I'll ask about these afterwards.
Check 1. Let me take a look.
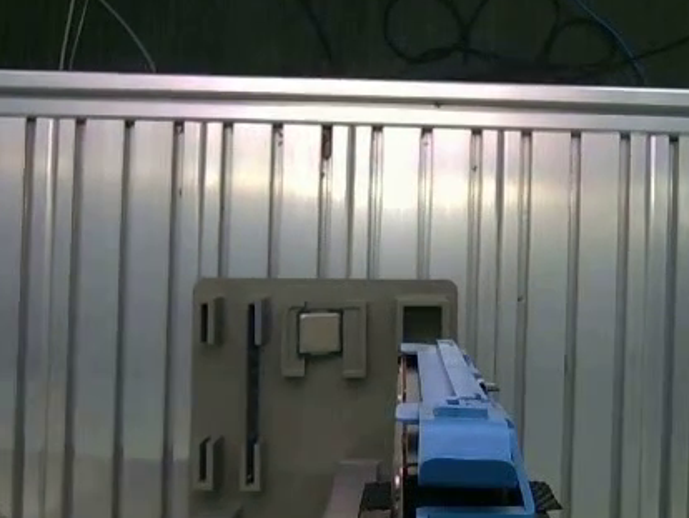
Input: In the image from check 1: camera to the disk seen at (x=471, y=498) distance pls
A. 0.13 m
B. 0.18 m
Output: A. 0.13 m
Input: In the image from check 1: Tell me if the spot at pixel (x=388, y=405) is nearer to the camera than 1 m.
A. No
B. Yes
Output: B. Yes
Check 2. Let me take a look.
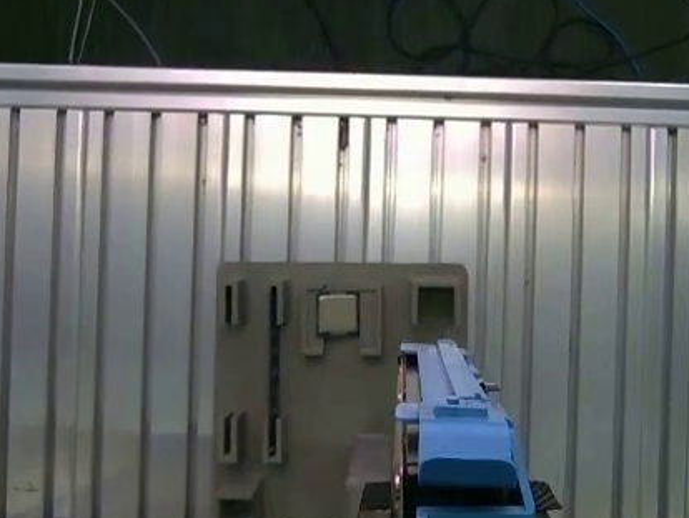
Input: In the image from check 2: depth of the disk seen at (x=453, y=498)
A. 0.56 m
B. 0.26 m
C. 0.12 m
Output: C. 0.12 m
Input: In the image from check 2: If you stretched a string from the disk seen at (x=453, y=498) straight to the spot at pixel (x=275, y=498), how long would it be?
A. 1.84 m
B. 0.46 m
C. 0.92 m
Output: B. 0.46 m
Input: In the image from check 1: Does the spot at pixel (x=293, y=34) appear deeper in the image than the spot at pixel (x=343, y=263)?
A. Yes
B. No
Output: A. Yes
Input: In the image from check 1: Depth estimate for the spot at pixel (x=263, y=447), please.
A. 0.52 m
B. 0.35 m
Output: A. 0.52 m
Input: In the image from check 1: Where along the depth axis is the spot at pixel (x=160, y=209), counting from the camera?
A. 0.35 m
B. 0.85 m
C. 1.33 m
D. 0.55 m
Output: D. 0.55 m
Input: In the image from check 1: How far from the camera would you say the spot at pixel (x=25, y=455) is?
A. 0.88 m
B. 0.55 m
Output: B. 0.55 m
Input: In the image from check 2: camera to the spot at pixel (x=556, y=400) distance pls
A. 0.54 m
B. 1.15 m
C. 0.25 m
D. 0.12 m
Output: A. 0.54 m
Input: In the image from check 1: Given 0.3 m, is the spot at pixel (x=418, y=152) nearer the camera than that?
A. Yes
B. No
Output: B. No
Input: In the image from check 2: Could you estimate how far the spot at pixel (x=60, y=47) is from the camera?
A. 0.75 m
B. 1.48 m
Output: B. 1.48 m
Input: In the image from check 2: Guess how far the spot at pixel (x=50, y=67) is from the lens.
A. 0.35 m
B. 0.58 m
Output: B. 0.58 m
